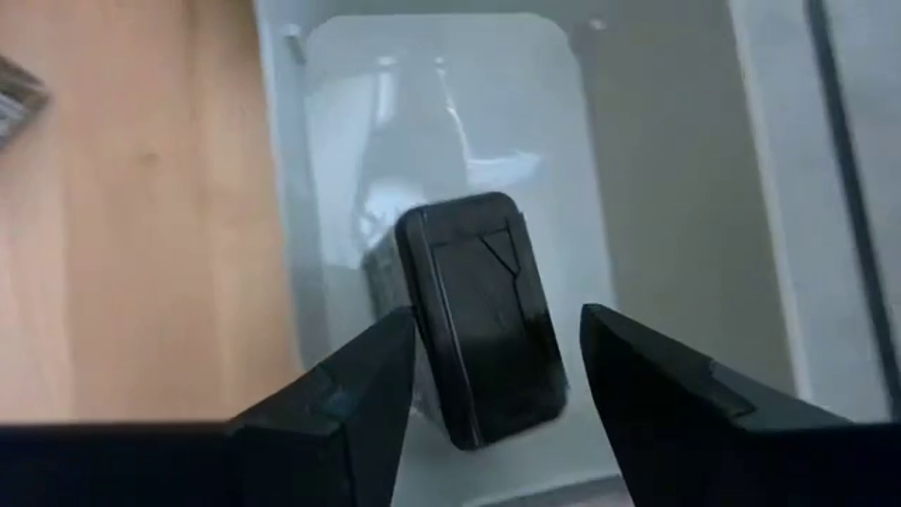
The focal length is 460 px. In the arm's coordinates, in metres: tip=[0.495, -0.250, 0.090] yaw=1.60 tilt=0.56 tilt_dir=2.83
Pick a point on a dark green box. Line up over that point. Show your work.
Dark green box: at (479, 317)
Going straight down, the gripper lands at: (495, 330)
Gap right in the image ~ -0.004 m
Gap up in the image ~ 0.003 m
Image right, in the arm's axes = (cos(yaw), sin(yaw)) = (cos(1.60), sin(1.60)) = (-0.029, 1.000)
Image up, in the arm's axes = (-sin(yaw), cos(yaw)) = (-1.000, -0.029)
Move = gap right * image right + gap up * image up = -0.004 * (-0.029, 1.000) + 0.003 * (-1.000, -0.029) = (-0.003, -0.004) m
Goal = tip + move = (0.495, -0.250) + (-0.003, -0.004) = (0.492, -0.254) m
Distance to move = sqrt((-0.003)**2 + (-0.004)**2) = 0.005 m
Lined up before the move (within 0.02 m)? 0.005 < 0.02, so yes
